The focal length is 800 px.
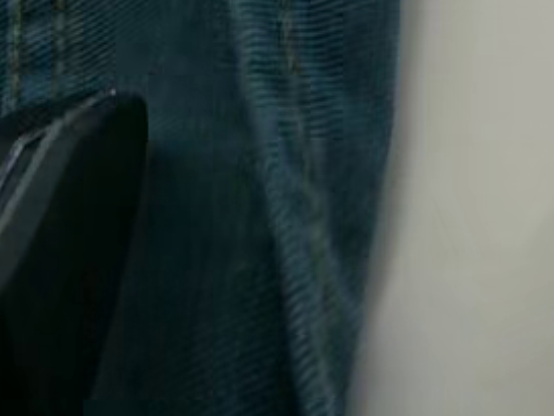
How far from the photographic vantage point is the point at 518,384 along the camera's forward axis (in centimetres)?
9.0

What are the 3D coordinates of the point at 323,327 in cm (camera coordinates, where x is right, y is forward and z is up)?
(0.5, 8.0, -1.2)

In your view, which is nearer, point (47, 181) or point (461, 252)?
point (47, 181)

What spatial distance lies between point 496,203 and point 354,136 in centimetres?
2.1

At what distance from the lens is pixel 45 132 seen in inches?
2.85

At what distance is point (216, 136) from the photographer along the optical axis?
0.302 feet

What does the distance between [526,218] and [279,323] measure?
3.4cm

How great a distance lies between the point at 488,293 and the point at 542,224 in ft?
0.035

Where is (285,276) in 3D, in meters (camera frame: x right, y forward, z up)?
(0.001, 0.082, -0.007)

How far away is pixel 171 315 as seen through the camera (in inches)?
3.42

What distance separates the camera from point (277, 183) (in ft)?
0.277

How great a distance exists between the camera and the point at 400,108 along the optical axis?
10.4cm

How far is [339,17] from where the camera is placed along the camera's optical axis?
0.092 meters

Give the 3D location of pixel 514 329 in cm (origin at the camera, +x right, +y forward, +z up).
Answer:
(2.7, 9.2, -1.4)

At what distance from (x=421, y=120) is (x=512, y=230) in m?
0.019

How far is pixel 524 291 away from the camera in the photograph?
9.3 cm

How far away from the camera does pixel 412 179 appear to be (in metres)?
0.101
